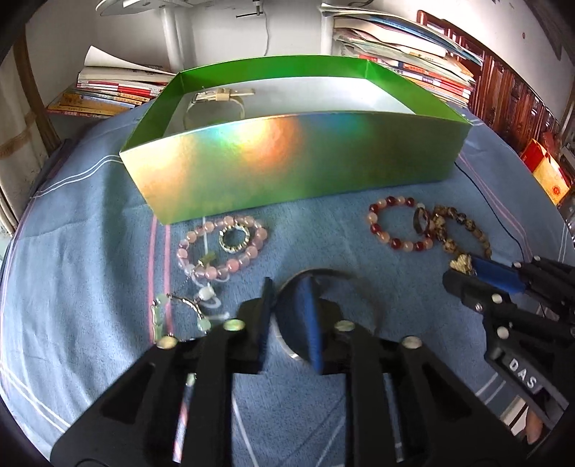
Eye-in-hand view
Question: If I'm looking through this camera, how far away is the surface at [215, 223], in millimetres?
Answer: 151

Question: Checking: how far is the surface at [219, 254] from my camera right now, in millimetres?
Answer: 143

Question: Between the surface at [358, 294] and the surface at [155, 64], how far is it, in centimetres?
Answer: 60.3

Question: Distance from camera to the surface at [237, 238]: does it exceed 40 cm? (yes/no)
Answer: No

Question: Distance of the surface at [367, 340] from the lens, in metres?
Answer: 0.068

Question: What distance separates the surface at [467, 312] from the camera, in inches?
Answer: 4.3

